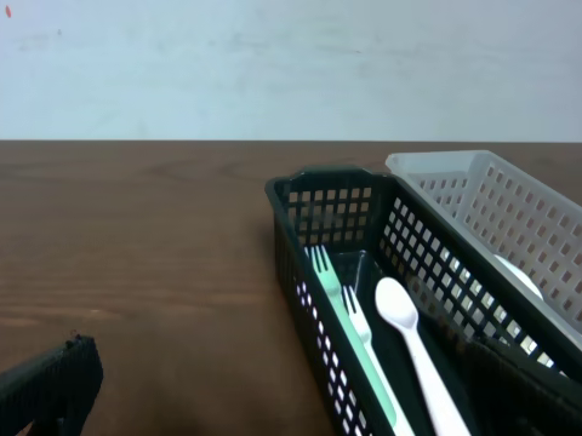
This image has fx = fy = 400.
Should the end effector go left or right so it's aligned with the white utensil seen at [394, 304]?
Right
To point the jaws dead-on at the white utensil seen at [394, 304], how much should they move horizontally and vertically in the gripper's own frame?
10.0 cm to the right / 14.2 cm down
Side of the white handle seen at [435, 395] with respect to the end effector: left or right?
Right
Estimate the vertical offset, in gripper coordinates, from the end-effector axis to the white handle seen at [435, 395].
15.5 cm down
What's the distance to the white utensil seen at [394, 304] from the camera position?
33.6 cm
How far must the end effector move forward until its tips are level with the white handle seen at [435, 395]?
11.7 cm
